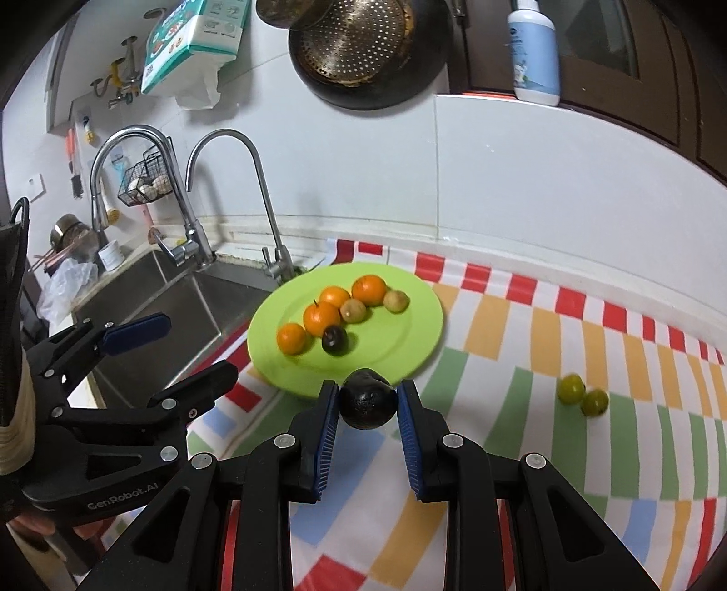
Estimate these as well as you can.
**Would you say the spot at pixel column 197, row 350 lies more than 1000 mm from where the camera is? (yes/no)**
no

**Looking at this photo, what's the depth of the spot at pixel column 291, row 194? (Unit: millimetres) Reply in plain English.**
The camera's distance to the spot at pixel column 291, row 194 comes out to 457 mm.

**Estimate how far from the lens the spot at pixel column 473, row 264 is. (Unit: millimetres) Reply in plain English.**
The spot at pixel column 473, row 264 sits 362 mm from the camera.

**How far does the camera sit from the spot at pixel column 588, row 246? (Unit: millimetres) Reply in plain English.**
In camera coordinates, the spot at pixel column 588, row 246 has a depth of 276 mm.

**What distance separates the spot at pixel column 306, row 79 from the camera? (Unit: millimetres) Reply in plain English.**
The picture puts the spot at pixel column 306, row 79 at a depth of 278 mm.

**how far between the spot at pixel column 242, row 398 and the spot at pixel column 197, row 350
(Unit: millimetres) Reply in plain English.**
Going straight from the spot at pixel column 242, row 398 to the spot at pixel column 197, row 350 covers 459 mm.

